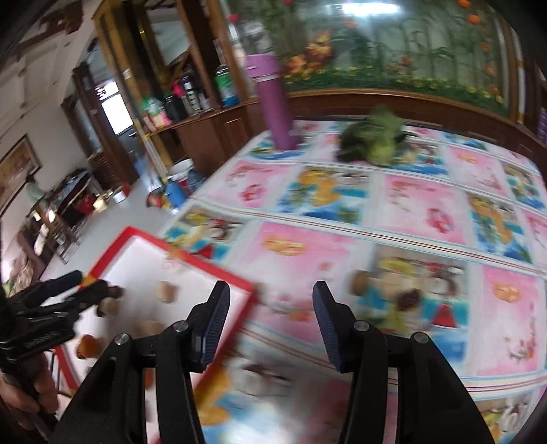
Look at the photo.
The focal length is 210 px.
Prompt: Depth order question: does the walnut at (359, 282) come after the colourful tablecloth at (410, 212) going away from the camera?
Response: Nope.

Prompt: Depth order question: does the box at (190, 259) come after the dark date at (409, 297) going away from the camera?
Response: Yep.

Prompt: Depth order question: does the point at (194, 74) come after the point at (107, 207) going away from the camera?
Response: Nope.

